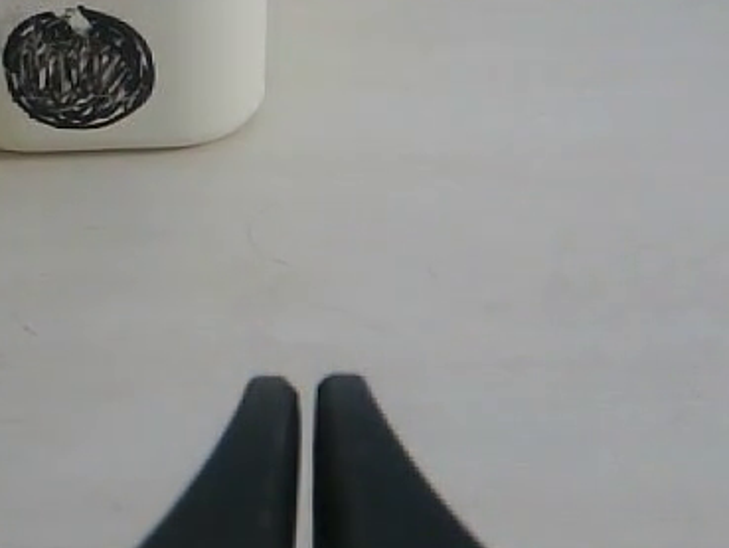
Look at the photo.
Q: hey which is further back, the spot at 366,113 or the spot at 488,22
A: the spot at 488,22
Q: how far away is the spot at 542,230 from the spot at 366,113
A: 12.5cm
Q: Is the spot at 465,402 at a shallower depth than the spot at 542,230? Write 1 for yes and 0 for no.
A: 1
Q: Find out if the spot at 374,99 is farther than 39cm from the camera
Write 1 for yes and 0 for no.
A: 1
